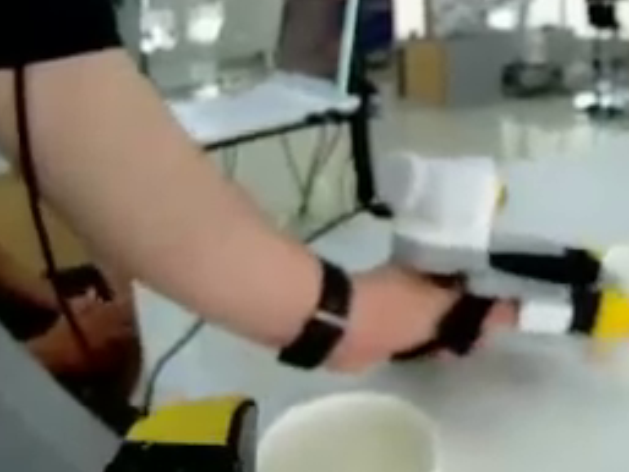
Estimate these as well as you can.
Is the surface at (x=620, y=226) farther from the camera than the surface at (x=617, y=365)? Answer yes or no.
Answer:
yes
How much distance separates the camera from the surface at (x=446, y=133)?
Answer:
415.1 cm
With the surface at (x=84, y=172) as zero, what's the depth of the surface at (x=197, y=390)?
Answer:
16.7 cm
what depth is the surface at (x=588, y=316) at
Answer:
28.5 cm
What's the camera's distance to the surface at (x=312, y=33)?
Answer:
72.5 cm
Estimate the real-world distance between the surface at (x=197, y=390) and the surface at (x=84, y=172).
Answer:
22.5 cm
